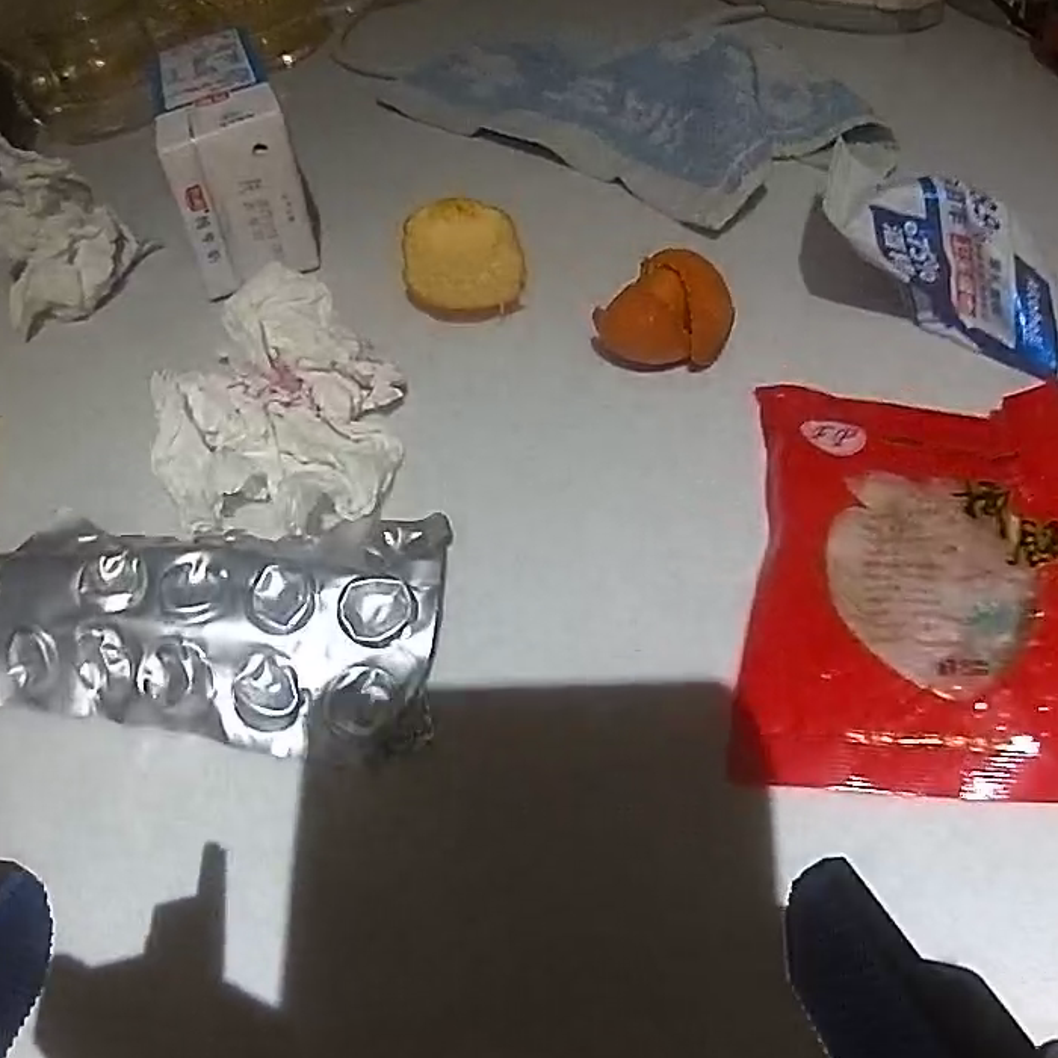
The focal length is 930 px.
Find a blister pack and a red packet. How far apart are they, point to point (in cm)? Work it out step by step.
Blister pack: at (215, 632), depth ≈ 20.7 cm
Red packet: at (933, 587), depth ≈ 18.8 cm
Gap in the image plane ≈ 16.3 cm
Depth gap = 20.7 − 18.8 = 1.9 cm
Distance = √(gap in the image plane² + depth gap²) = √(16.3² + 1.9²) = 16.4 cm
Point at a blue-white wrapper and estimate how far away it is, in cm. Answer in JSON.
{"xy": [963, 262], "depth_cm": 23.1}
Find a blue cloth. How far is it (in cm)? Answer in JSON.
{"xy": [646, 103], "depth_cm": 31.3}
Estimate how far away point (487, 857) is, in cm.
18.4
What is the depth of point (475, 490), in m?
0.239
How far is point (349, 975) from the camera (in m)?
0.175
